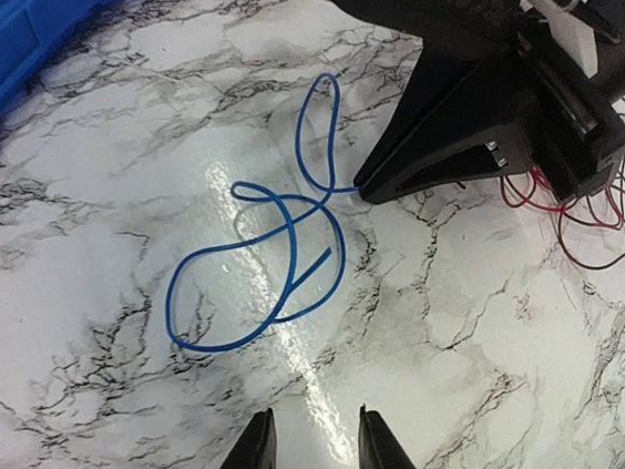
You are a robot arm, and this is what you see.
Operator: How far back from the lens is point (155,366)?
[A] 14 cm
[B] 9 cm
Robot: [A]
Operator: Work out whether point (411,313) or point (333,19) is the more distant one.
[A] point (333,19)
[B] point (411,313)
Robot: [A]
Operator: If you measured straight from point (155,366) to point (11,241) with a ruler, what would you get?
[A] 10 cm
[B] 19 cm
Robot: [A]
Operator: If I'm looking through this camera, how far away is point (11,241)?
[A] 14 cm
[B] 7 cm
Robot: [A]
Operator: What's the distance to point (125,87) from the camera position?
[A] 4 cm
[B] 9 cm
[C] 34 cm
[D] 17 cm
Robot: [D]
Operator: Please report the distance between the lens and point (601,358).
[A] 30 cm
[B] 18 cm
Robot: [B]
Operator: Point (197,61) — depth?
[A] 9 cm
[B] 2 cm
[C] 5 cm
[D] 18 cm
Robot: [D]
